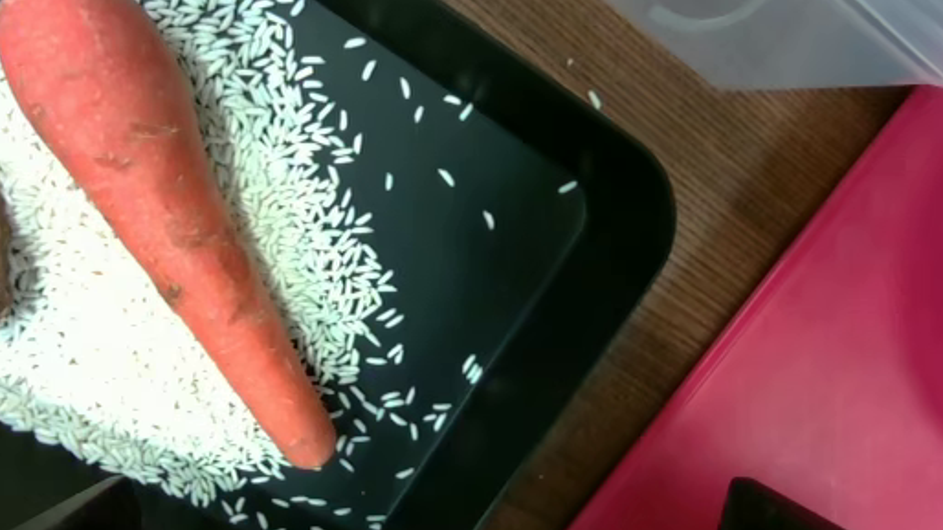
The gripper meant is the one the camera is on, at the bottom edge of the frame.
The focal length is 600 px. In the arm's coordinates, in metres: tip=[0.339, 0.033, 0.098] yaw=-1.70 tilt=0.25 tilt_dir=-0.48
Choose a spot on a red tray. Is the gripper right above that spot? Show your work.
Red tray: pixel (820, 406)
Spot straight below the gripper: (404, 331)
Offset right in the image ≈ 0.155 m
Offset up in the image ≈ -0.032 m
Image right, in the arm's axes = (cos(yaw), sin(yaw)) = (cos(-1.70), sin(-1.70)) = (-0.129, -0.992)
Image up, in the arm's axes = (-sin(yaw), cos(yaw)) = (0.992, -0.129)
Move = offset right * image right + offset up * image up = 0.155 * (-0.129, -0.992) + (-0.032) * (0.992, -0.129) = (-0.052, -0.150) m
New position = tip + move = (0.339, 0.033) + (-0.052, -0.150) = (0.287, -0.117) m
Length of the move = sqrt((-0.052)^2 + (-0.150)^2) = 0.159 m
Lined up (within 0.02 m)? 0.159 >= 0.02, so no
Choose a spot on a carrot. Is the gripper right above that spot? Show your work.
Carrot: pixel (94, 76)
Spot straight below the gripper: (404, 331)
Offset right in the image ≈ -0.073 m
Offset up in the image ≈ 0.074 m
Image right, in the arm's axes = (cos(yaw), sin(yaw)) = (cos(-1.70), sin(-1.70)) = (-0.129, -0.992)
Image up, in the arm's axes = (-sin(yaw), cos(yaw)) = (0.992, -0.129)
Move = offset right * image right + offset up * image up = -0.073 * (-0.129, -0.992) + 0.074 * (0.992, -0.129) = (0.083, 0.063) m
New position = tip + move = (0.339, 0.033) + (0.083, 0.063) = (0.422, 0.096) m
Length of the move = sqrt(0.083^2 + 0.063^2) = 0.104 m
Lined up (within 0.02 m)? 0.104 >= 0.02, so no
